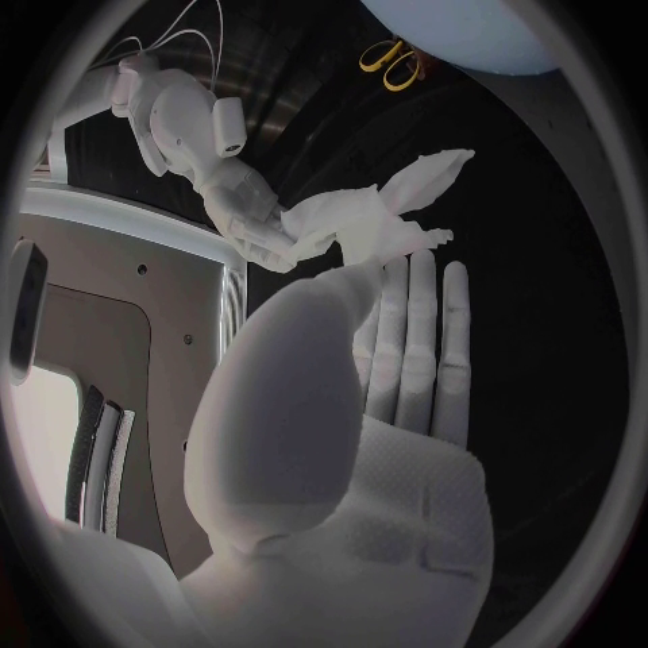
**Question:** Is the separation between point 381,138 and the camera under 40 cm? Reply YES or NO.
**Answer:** NO

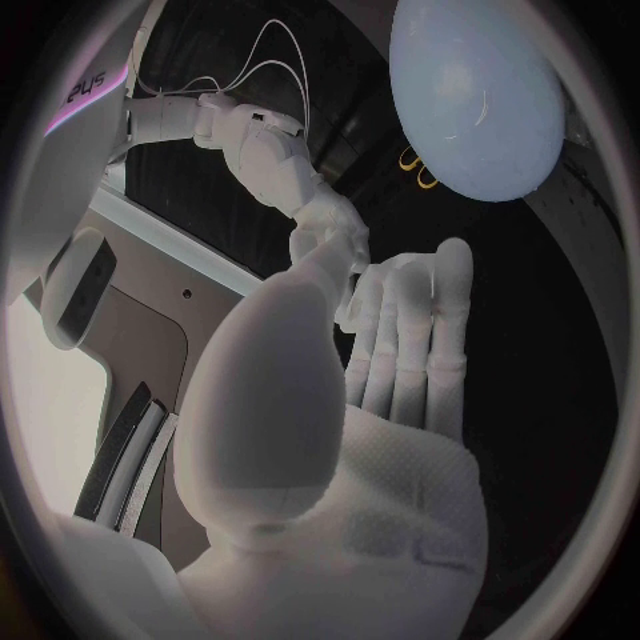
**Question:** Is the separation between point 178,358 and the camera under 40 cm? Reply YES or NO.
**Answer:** NO

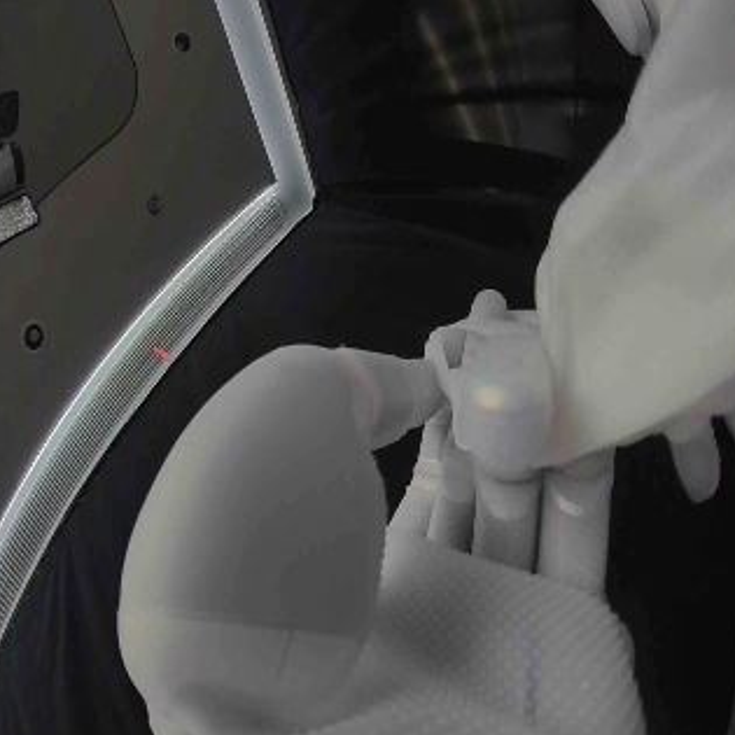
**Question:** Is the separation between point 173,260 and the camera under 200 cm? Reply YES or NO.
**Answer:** YES

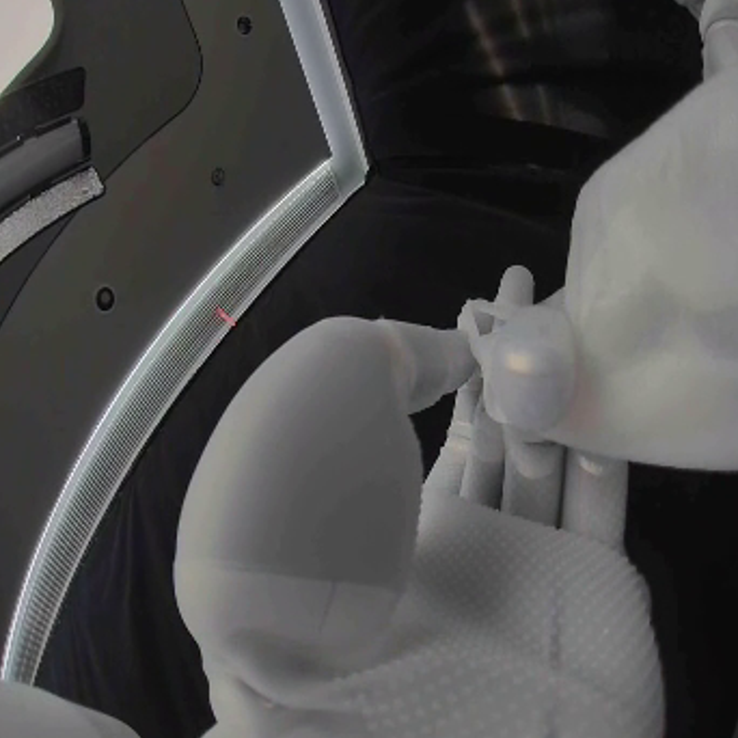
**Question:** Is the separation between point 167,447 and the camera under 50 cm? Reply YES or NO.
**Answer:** NO

